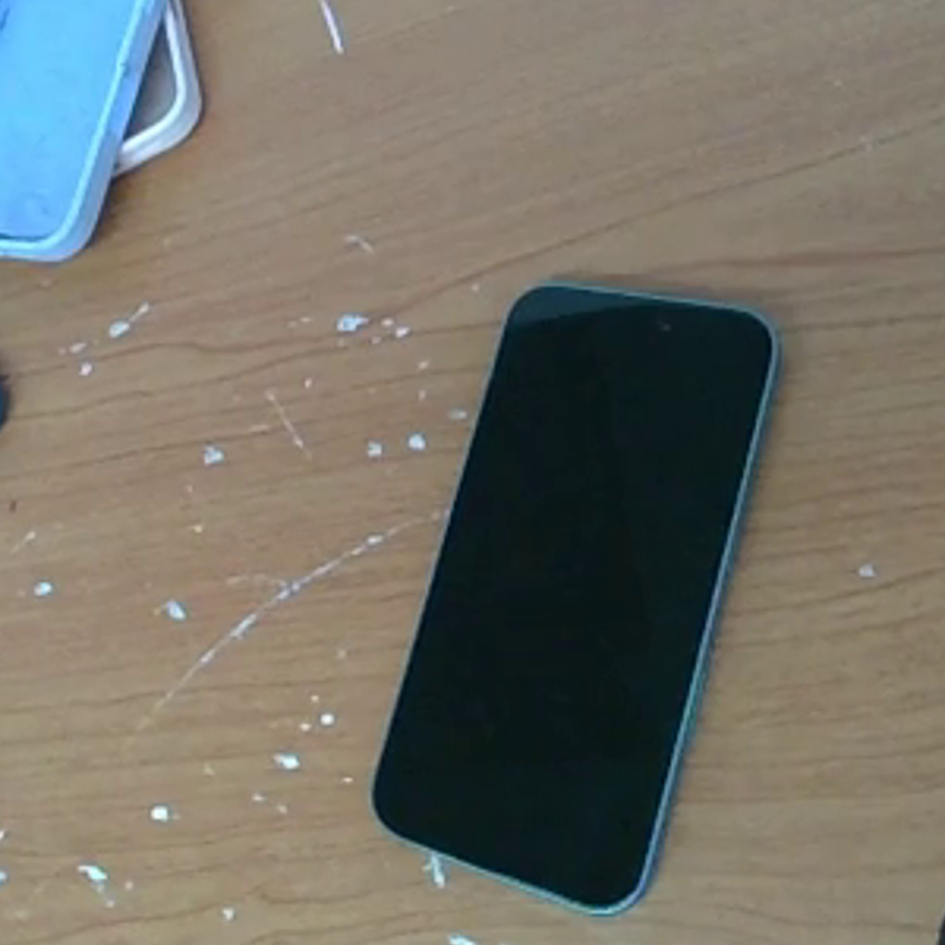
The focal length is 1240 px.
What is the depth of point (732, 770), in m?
0.279
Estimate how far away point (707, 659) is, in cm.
28.5
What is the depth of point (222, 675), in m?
0.340
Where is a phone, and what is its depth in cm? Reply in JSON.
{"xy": [555, 669], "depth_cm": 29.7}
